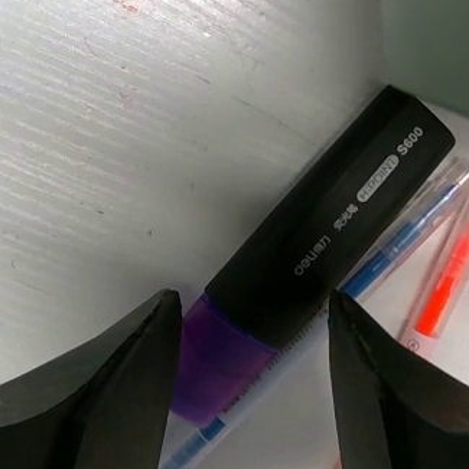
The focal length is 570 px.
To swap the places of the blue pen at column 407, row 241 and the purple cap at column 220, row 361, which way in the image must the blue pen at column 407, row 241 move, right or left?
=> left
Does the purple cap at column 220, row 361 sit sideways between the orange pen at column 450, row 269 and the image's right edge?
=> no
If you rotated this photo by 180 degrees, would the purple cap at column 220, row 361 be the higher of the two, compared with the orange pen at column 450, row 269?
=> yes
If the photo were rotated a quarter turn clockwise, would the orange pen at column 450, row 269 end up nearer the top or bottom?
=> bottom
Is the blue pen at column 407, row 241 closest to the right or left edge of the photo?
=> right
Suppose the image is a map with north at the bottom. Is the blue pen at column 407, row 241 north of the purple cap at column 220, row 361?
=> no
